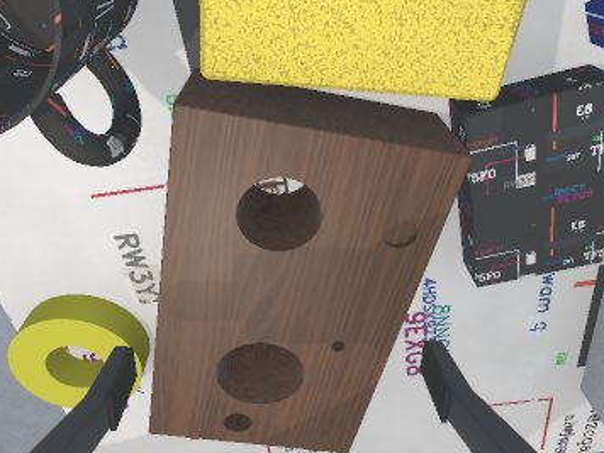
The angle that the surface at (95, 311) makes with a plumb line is 0°.
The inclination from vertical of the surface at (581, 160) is 90°.
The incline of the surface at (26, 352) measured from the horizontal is 0°.
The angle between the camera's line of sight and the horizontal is 57°.
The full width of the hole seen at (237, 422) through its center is 0.014 metres.
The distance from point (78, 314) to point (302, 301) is 0.122 metres.
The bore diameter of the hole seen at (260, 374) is 0.041 metres.
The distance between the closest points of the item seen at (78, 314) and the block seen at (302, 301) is 0.010 metres.
